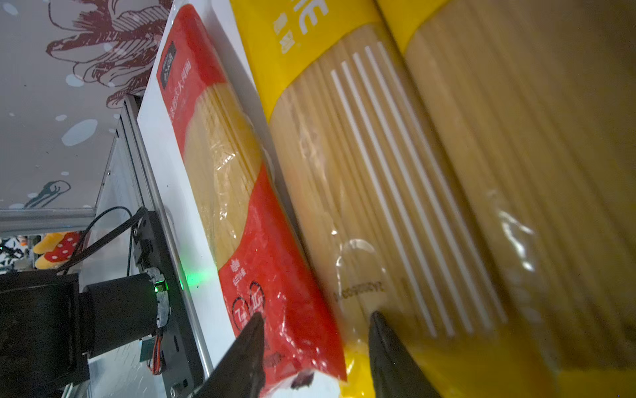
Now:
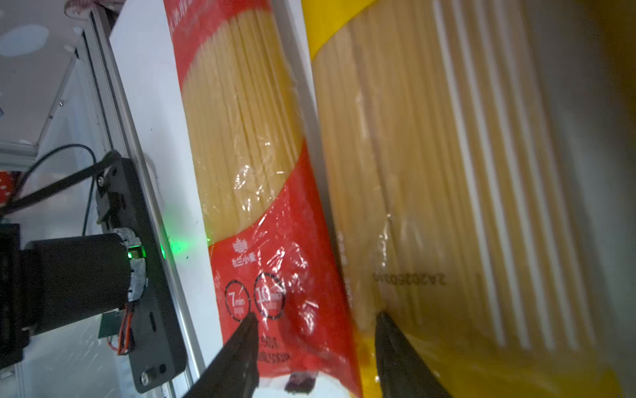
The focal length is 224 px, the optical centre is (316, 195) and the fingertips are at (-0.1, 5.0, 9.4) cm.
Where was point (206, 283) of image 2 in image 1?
[212, 306]
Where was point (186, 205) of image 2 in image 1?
[194, 244]
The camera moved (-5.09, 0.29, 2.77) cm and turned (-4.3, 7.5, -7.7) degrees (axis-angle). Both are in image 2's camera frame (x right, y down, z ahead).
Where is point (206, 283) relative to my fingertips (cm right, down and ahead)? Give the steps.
Match in image 1: (212, 306)
Lens distortion: small
Without the rotation = (212, 306) rotated by (4.3, -7.5, 7.7) degrees = (164, 276)
Parallax in x = 164 - 206 = -42 px
Pixels from centre = 164 - 316 = -152 px
Depth = (focal length · move right - pixels from centre · move ahead) / parallax = (224 · (-5.09) - (-152) · 2.77) / (-42) = (-1140.16 - (-421.04)) / (-42) = -719.12 / (-42) = 17.1 cm
Right of the camera ≈ -8.4 cm
Down from the camera ≈ 6.3 cm
Offset = (right, down, depth) - fingertips = (-8.4, 6.3, 17.1) - (-0.1, 5.0, 9.4) = (-8.3, 1.3, 7.7) cm
Would closing now pinch that exact spot? no
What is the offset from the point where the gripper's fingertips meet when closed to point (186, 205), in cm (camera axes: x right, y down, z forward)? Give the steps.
Match in image 1: (194, 244)
Lens distortion: small
Without the rotation = (194, 244) rotated by (4.3, -7.5, 7.7) degrees = (150, 210)
Parallax in x = 150 - 186 = -36 px
Pixels from centre = 150 - 316 = -166 px
Depth = (focal length · move right - pixels from centre · move ahead) / parallax = (224 · (-5.09) - (-166) · 2.77) / (-36) = (-1140.16 - (-459.82)) / (-36) = -680.34 / (-36) = 18.9 cm
Right of the camera = (x - centre x) · depth / focal length = (186 - 316) · 18.9 / 224 = -11.0 cm
Down from the camera = (y - centre y) · depth / focal length = (205 - 195) · 18.9 / 224 = 0.8 cm
Offset = (right, down, depth) - fingertips = (-11.0, 0.8, 18.9) - (-0.1, 5.0, 9.4) = (-10.9, -4.2, 9.5) cm
Would closing now pinch that exact spot? no
